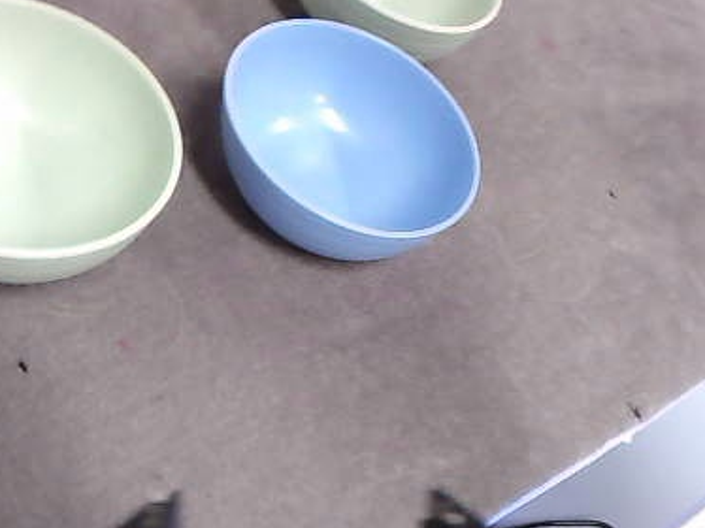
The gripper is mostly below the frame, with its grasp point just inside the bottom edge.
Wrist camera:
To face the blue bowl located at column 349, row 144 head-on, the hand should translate 27 mm right and 10 mm up.
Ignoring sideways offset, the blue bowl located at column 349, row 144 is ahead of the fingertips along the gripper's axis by 378 mm.
